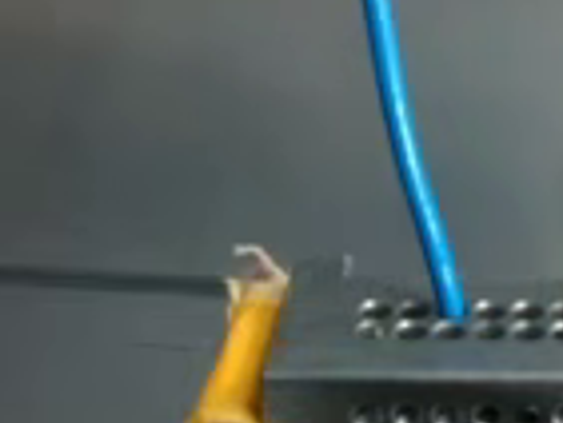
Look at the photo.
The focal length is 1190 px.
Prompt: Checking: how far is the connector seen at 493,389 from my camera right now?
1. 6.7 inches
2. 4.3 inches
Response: 2

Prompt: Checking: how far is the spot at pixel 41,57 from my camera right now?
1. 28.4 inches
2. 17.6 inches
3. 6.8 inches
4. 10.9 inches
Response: 4

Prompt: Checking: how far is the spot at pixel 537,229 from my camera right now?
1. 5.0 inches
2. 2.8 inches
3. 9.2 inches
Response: 3

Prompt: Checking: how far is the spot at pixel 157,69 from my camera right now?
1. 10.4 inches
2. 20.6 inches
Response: 1

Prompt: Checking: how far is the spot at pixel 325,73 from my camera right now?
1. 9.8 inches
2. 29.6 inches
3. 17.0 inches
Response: 1

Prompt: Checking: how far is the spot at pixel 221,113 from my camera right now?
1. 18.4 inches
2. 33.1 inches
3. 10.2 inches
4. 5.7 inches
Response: 3

